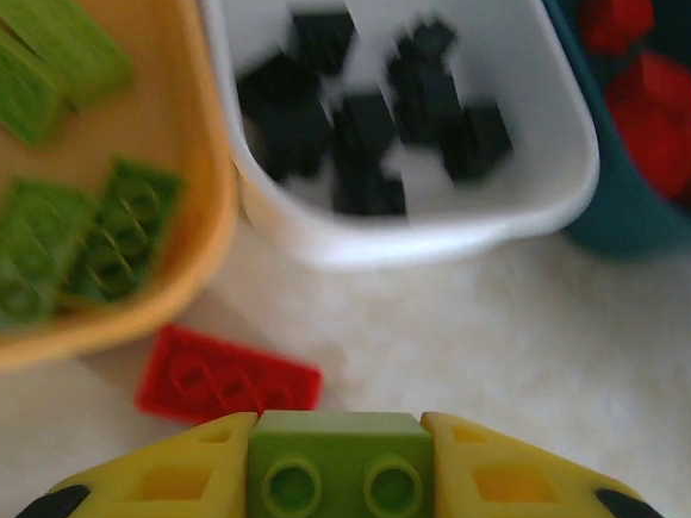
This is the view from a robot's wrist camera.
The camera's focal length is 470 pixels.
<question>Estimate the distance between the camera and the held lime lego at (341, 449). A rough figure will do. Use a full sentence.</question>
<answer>The estimated depth of the held lime lego at (341, 449) from the camera is 3 inches.</answer>
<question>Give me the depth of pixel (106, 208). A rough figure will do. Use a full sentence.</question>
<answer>Measured from the camera, pixel (106, 208) is 7 inches away.</answer>
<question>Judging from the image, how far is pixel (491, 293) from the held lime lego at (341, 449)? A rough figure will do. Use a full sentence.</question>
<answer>Taking depth into account, pixel (491, 293) and the held lime lego at (341, 449) are 7 inches apart.</answer>
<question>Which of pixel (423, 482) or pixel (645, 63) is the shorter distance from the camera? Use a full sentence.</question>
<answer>For pixel (423, 482) versus pixel (645, 63), closer to the camera is pixel (423, 482).</answer>
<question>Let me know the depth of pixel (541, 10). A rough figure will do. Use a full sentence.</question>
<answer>Pixel (541, 10) is at a depth of 9 inches.</answer>
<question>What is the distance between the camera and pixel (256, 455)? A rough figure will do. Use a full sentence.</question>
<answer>The z-distance from the camera to pixel (256, 455) is 3 inches.</answer>
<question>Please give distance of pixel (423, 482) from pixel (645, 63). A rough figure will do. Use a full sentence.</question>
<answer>The distance from pixel (423, 482) to pixel (645, 63) is 13 inches.</answer>
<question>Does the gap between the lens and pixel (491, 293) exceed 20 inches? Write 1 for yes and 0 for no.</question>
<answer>0</answer>
